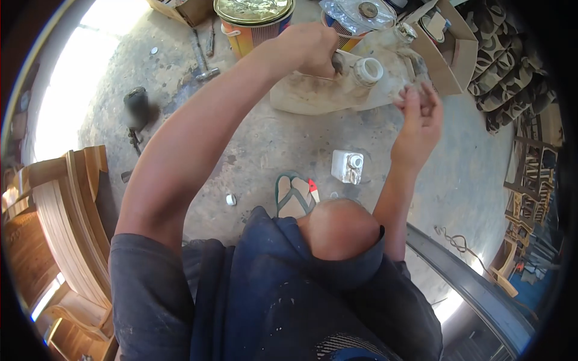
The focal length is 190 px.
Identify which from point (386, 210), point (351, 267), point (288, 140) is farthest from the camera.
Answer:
point (288, 140)

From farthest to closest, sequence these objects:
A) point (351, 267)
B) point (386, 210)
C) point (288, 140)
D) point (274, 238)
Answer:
point (288, 140) > point (386, 210) > point (274, 238) > point (351, 267)

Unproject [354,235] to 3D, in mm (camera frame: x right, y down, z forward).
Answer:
(72, 49, 184)

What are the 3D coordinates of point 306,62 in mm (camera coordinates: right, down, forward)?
(22, -145, 175)

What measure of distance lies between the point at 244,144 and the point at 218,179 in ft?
0.462

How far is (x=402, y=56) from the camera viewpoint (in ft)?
0.863

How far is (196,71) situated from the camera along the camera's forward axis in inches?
18.30

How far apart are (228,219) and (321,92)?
0.495 m

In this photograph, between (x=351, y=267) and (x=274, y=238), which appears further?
(x=274, y=238)

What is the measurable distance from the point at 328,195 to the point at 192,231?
504mm

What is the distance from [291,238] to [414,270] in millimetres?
1037

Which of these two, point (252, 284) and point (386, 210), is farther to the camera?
point (386, 210)

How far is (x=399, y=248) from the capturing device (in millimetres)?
299

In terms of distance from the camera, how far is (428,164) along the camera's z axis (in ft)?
2.137

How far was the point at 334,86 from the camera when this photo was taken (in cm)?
28.2

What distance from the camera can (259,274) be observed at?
196 millimetres

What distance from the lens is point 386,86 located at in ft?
1.015

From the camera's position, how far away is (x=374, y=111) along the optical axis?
56.3cm

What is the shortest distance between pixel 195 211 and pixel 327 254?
53.4 cm

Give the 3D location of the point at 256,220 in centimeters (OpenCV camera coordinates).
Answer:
(-4.3, 4.5, 26.3)

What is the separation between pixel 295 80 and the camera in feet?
0.888

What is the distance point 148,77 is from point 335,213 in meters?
0.738

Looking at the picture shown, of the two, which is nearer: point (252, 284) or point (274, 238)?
point (252, 284)
